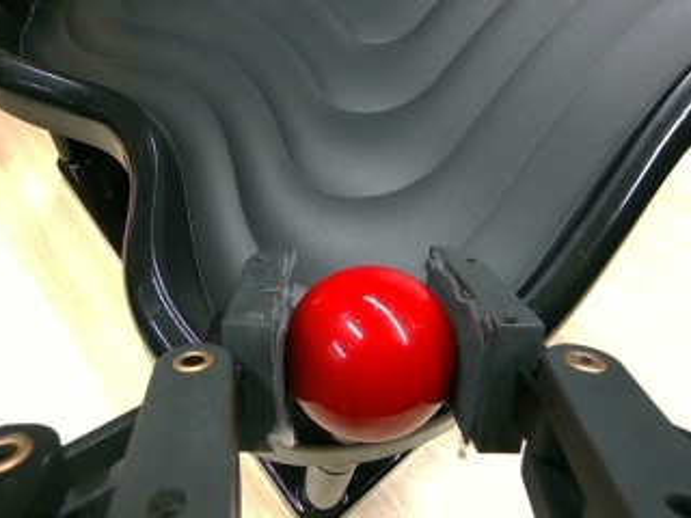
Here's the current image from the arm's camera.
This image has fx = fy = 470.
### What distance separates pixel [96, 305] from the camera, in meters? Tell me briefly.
Along the camera's viewing axis, pixel [96, 305] is 0.242 meters out.

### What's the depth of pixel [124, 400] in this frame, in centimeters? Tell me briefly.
From the viewpoint of this photo, pixel [124, 400] is 21.3 centimeters away.

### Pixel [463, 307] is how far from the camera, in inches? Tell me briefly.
From the lens, pixel [463, 307] is about 3.2 inches away.

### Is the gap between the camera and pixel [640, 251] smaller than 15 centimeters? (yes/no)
no

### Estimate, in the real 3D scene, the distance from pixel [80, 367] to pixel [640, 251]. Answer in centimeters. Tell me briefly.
Taking depth into account, pixel [80, 367] and pixel [640, 251] are 33.2 centimeters apart.

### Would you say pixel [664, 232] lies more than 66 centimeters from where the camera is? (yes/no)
no

